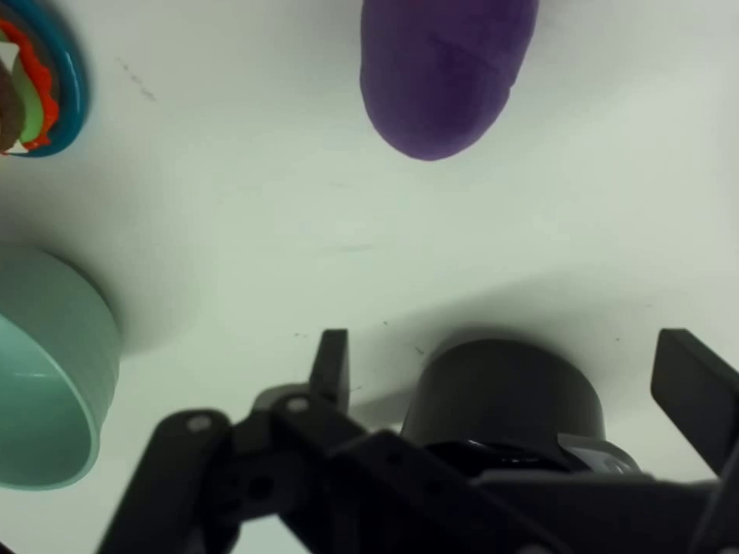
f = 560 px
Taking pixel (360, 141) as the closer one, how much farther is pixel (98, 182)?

Looks like 0.049 meters.

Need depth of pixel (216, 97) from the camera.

About 0.282 meters.

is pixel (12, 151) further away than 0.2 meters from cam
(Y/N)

Y

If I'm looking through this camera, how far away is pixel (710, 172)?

The depth is 0.249 meters.

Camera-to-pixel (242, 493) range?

Its depth is about 0.113 meters.

